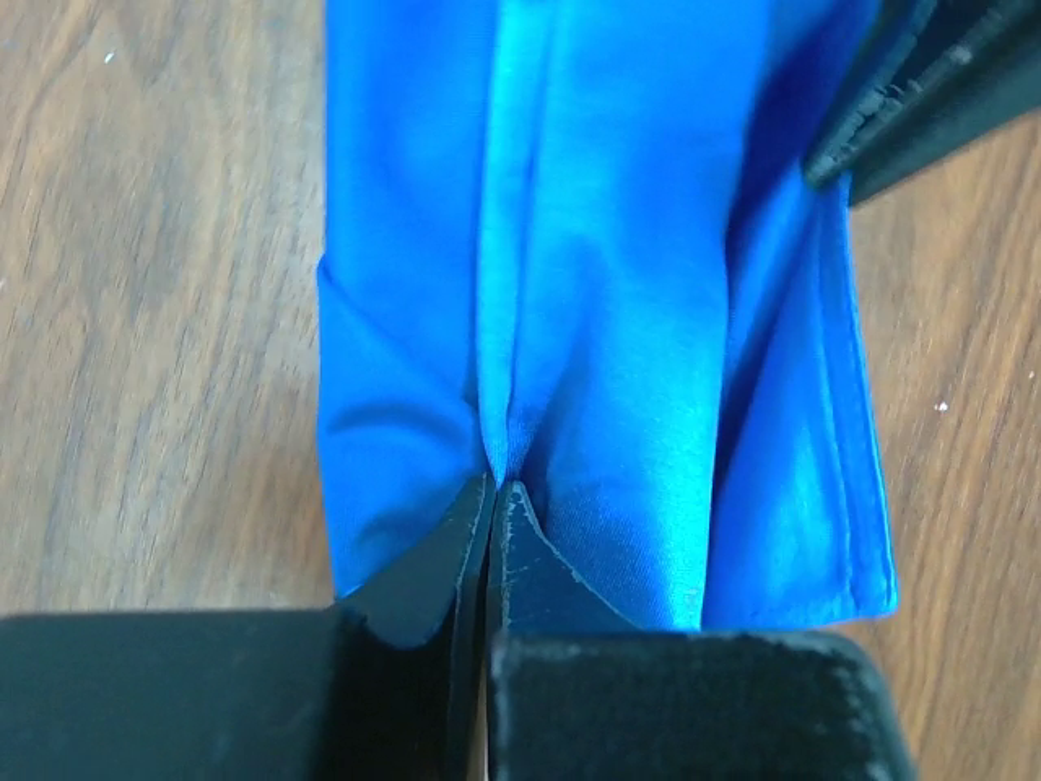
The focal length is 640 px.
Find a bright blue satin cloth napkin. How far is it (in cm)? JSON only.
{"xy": [588, 296], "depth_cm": 14.0}
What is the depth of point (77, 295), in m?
0.138
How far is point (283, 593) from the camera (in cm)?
14.9
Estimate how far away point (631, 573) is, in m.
0.135
